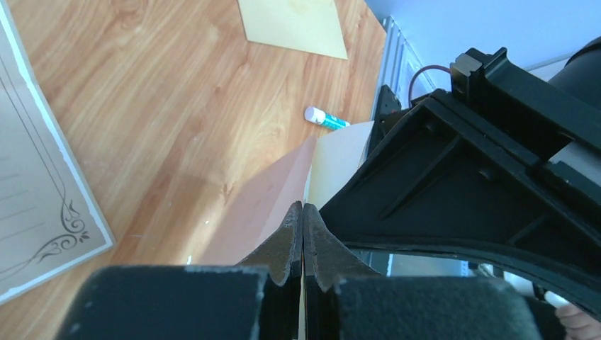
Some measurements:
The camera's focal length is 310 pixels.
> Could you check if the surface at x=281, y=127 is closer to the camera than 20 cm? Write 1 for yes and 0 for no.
0
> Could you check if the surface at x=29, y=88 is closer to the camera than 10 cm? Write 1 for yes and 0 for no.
0
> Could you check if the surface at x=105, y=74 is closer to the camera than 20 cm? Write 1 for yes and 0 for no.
0
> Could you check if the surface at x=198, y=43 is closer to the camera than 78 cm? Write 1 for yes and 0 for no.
1
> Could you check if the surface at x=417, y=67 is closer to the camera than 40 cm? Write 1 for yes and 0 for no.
0
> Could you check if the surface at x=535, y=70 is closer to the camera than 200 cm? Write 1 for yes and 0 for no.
1
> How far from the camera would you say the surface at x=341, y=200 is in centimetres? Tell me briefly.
14.8 cm or so.
